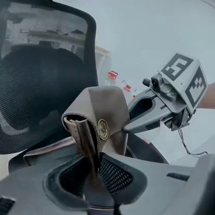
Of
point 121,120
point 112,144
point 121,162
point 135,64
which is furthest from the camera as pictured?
point 135,64

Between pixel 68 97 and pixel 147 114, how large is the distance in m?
0.26

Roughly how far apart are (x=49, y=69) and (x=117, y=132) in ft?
0.84

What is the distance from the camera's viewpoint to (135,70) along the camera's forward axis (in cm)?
95.1

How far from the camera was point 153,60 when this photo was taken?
80.1 cm

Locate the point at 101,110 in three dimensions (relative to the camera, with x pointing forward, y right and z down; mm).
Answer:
(134, -11, 5)

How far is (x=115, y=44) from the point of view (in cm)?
96.9

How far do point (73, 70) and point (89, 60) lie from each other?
10.1 centimetres

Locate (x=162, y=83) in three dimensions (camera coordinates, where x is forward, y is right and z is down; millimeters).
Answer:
(144, 110, -49)

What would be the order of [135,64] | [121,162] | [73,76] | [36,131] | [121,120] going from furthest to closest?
[135,64], [73,76], [36,131], [121,120], [121,162]

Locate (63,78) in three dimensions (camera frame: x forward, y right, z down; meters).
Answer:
(0.233, -0.144, -0.104)

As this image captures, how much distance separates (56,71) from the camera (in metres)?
0.20

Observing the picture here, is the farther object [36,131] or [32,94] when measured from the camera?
[36,131]

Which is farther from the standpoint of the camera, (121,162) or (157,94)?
(157,94)

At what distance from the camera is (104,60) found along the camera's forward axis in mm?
1123

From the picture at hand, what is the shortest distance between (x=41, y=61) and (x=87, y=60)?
19.4 centimetres

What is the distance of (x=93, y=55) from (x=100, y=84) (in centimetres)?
68.9

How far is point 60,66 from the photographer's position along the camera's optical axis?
0.706 feet

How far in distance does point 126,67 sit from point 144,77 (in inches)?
10.56

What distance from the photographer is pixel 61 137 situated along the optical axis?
251 millimetres

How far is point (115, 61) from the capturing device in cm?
104.6

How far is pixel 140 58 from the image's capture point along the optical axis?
0.87 metres

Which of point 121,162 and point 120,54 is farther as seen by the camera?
point 120,54
